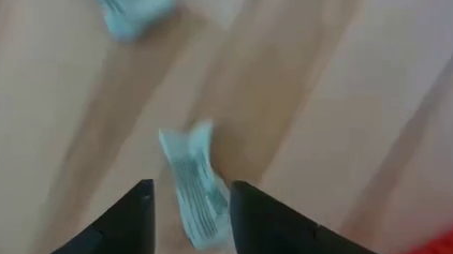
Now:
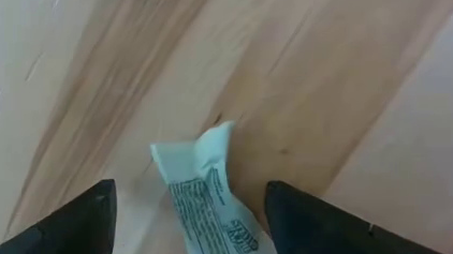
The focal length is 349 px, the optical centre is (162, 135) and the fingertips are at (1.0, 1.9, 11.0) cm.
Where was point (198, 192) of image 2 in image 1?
[190, 168]
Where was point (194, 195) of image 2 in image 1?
[188, 170]
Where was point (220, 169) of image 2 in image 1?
[205, 154]
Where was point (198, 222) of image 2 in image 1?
[189, 188]
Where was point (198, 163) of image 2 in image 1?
[190, 149]
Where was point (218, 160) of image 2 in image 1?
[203, 147]
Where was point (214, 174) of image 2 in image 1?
[201, 156]
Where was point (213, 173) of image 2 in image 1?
[200, 155]
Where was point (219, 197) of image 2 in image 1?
[204, 172]
